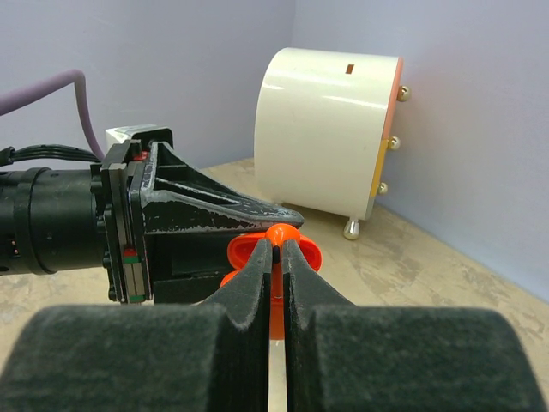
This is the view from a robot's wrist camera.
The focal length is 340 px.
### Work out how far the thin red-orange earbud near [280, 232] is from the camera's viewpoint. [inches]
6.3 in

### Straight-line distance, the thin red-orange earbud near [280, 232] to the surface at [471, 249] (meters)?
0.478 m

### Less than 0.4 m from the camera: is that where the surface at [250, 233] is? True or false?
true

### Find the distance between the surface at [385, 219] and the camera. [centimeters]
58.3 cm

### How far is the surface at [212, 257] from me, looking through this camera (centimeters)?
17.9 cm

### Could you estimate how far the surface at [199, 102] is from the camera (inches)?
26.3 in

